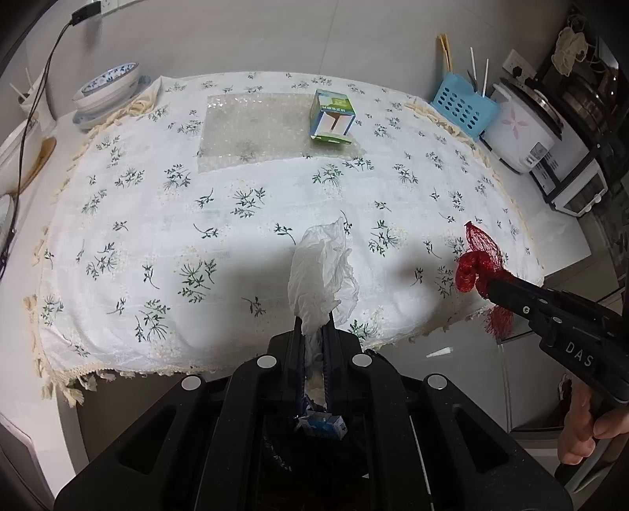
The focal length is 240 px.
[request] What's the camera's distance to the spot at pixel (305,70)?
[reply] Roughly 44.0 cm from the viewpoint.
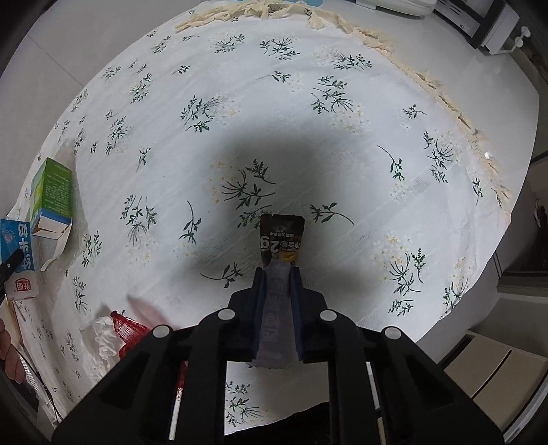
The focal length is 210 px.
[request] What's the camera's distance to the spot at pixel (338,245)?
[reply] Roughly 13.3 cm from the viewpoint.
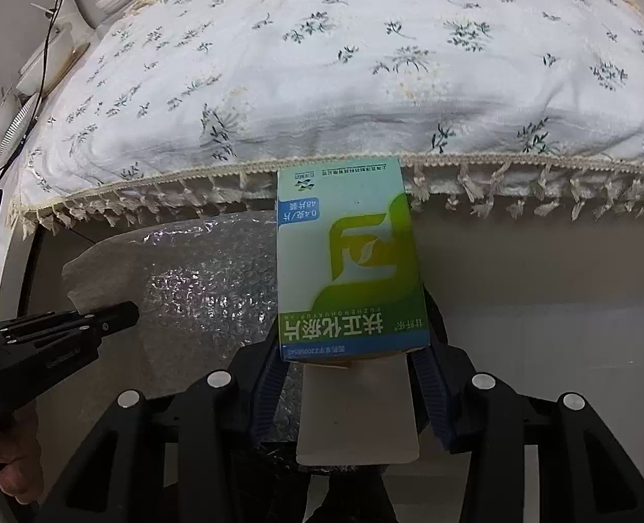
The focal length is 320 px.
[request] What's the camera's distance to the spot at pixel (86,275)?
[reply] Roughly 19.0 cm from the viewpoint.
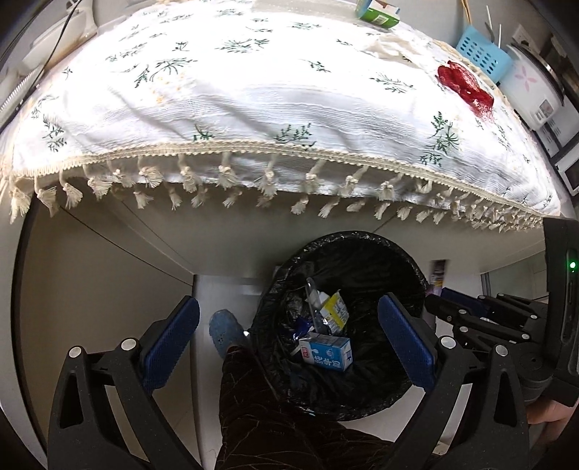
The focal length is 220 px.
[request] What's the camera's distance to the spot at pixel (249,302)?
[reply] Roughly 85.8 cm from the viewpoint.
